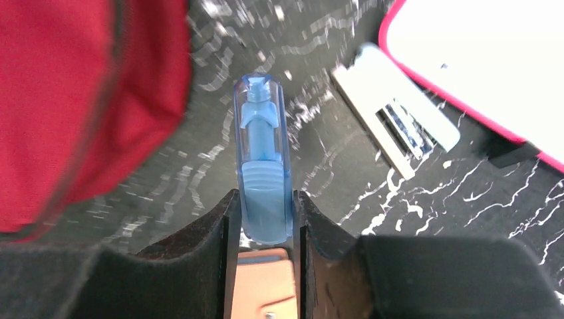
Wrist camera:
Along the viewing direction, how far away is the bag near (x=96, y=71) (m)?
0.161

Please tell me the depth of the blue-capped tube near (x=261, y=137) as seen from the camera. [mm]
128

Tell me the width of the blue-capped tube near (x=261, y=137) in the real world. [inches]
1.0

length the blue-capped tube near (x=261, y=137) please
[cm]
8.0

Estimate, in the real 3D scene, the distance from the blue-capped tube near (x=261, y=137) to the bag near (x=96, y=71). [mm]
109

